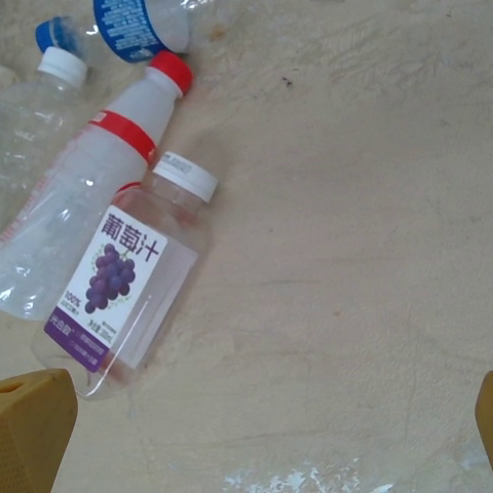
fingertips to the red-capped bottle at [70, 226] under 0.1m?
=> No
In this image, is the purple-grape-labelled bottle at [138, 298] less than 0.33m from the tips of the fingers?
=> Yes
